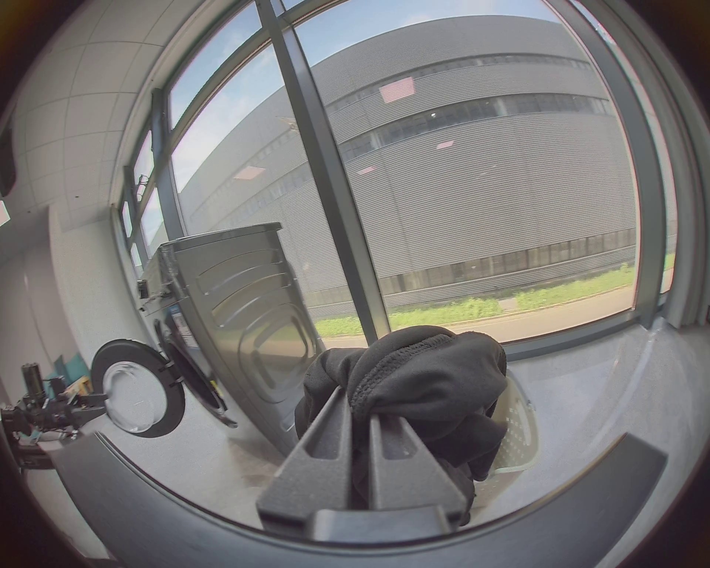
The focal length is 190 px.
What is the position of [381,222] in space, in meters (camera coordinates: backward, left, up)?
(-0.764, -0.105, 0.252)

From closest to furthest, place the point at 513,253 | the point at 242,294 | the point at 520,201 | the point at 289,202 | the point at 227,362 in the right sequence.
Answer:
the point at 227,362 → the point at 242,294 → the point at 520,201 → the point at 513,253 → the point at 289,202

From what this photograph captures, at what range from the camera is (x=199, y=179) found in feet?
3.460

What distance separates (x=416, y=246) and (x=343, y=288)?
0.384 meters

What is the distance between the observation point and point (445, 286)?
2.524ft

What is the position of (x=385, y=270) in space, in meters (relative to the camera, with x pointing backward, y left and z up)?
(-0.840, -0.131, 0.059)

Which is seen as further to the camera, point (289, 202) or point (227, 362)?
point (289, 202)

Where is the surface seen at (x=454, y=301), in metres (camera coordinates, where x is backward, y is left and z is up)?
(-0.781, -0.431, -0.077)

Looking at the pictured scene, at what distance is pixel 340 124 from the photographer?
647 mm

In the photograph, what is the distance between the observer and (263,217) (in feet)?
3.101

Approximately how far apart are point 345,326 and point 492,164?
3.173 ft

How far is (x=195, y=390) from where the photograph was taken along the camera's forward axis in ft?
1.895

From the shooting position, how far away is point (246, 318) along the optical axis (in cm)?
46.4

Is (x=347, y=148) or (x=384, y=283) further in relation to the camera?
(x=384, y=283)

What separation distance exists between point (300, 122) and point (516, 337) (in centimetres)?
131.8

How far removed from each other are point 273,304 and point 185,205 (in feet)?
5.055

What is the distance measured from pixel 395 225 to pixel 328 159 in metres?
0.363

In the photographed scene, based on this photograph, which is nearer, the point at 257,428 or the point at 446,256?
the point at 257,428

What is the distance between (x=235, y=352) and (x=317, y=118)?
2.772ft

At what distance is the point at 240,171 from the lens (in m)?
0.901

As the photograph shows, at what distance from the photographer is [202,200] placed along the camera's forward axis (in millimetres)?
1103

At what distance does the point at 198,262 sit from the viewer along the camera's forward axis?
1.191 ft

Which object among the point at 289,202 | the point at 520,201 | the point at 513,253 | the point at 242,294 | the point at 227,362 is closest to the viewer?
the point at 227,362
